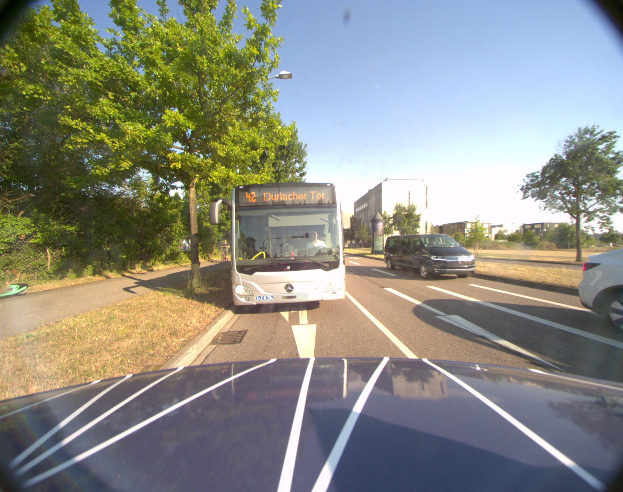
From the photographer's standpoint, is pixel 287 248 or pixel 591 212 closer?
pixel 287 248

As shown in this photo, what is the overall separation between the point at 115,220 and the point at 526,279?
57.0 feet

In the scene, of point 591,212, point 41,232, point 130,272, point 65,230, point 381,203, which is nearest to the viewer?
point 41,232

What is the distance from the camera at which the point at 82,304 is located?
226 inches

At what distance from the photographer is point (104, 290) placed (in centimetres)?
732

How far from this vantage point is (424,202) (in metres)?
77.8

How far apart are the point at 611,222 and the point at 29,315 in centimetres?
3377

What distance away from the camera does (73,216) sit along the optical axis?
379 inches

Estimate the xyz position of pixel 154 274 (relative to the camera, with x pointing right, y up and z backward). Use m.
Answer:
(-7.87, -1.31, -10.89)

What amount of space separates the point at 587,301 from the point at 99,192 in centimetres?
1367

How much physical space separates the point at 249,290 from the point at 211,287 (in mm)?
4428

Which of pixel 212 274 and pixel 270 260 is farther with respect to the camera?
pixel 212 274

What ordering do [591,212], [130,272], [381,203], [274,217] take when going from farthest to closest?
[381,203] → [591,212] → [130,272] → [274,217]

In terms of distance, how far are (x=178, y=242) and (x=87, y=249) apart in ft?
20.7

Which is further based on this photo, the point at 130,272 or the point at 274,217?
the point at 130,272

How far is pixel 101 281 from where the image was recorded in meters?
8.64

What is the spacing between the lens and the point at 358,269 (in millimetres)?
14125

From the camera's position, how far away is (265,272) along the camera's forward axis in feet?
14.9

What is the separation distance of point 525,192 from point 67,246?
32.3 metres

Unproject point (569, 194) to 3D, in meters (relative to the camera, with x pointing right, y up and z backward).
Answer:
(22.44, 4.74, -19.13)

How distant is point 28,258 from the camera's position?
6811 mm

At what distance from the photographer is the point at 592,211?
1820cm

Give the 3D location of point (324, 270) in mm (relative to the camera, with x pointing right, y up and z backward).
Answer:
(256, -467, -4683)
